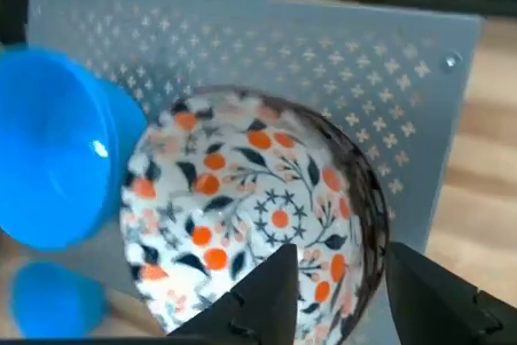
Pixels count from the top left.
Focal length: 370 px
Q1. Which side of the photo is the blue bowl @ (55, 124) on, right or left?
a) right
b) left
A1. b)

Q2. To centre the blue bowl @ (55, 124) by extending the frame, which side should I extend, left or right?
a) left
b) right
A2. a)

